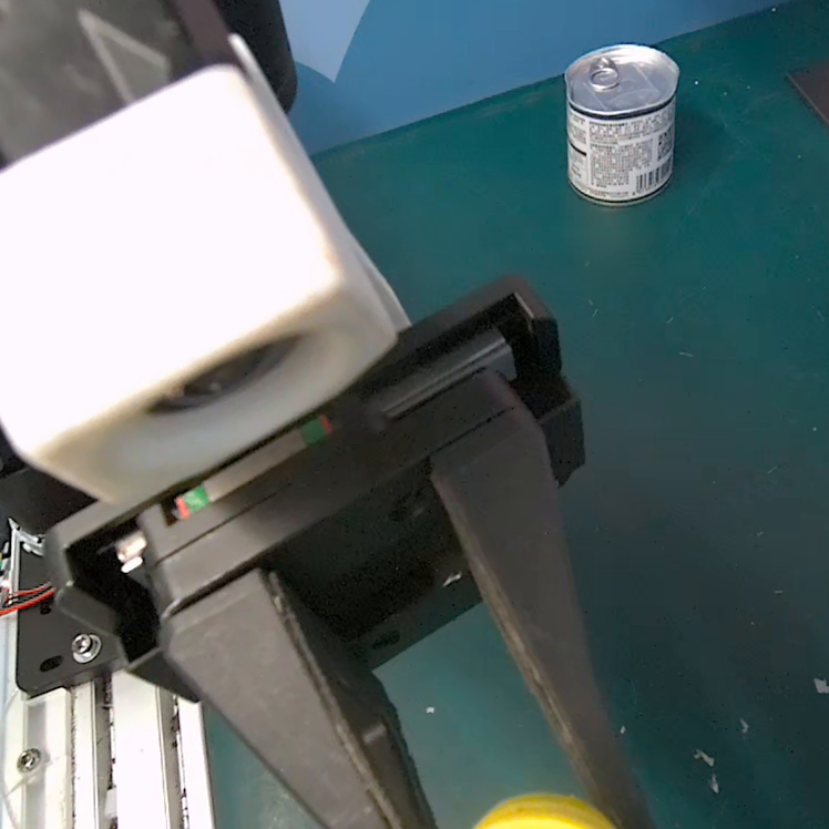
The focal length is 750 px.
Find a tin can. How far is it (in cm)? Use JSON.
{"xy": [623, 82], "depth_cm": 48.5}
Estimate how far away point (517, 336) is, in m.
0.159
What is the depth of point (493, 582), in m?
0.135
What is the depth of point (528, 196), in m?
0.533
